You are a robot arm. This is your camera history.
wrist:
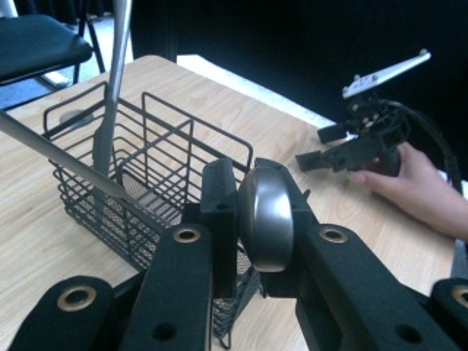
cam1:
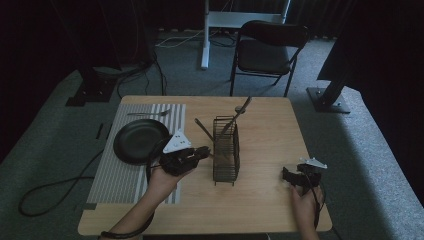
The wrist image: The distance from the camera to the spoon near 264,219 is 8cm.
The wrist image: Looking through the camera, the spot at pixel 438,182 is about 39cm away.
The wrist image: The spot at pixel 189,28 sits 162cm from the camera.
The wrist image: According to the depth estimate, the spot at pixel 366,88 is 38cm from the camera.
